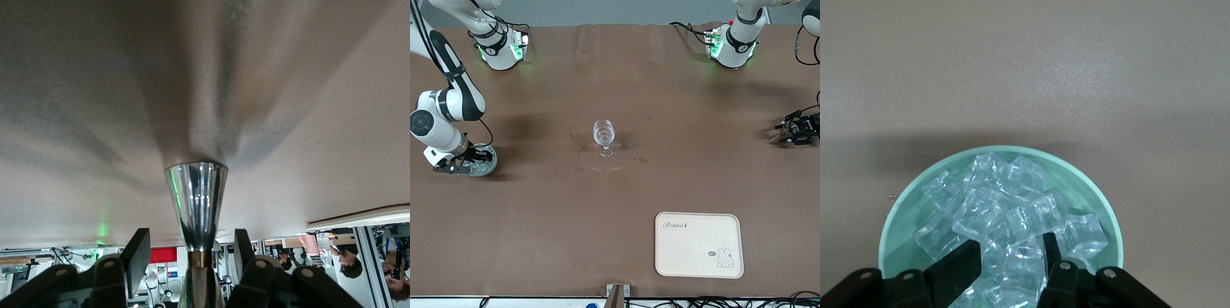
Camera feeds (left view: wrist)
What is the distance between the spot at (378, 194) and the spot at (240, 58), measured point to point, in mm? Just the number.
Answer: 302
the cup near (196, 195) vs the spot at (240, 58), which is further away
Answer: cup near (196, 195)
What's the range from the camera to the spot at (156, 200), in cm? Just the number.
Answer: 24.0
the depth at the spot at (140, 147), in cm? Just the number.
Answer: 12.1
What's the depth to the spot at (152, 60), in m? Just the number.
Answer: 0.067
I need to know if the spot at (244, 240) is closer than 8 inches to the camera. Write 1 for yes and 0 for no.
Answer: 1
